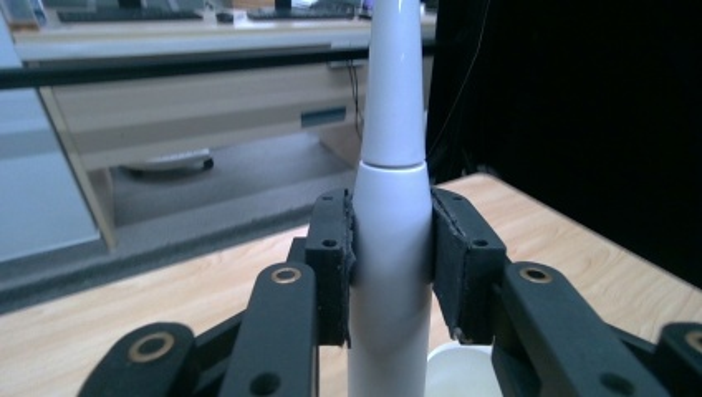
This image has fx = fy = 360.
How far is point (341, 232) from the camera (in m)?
0.08
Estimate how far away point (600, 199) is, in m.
0.97
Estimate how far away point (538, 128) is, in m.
1.10
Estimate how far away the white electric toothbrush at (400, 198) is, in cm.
9.5
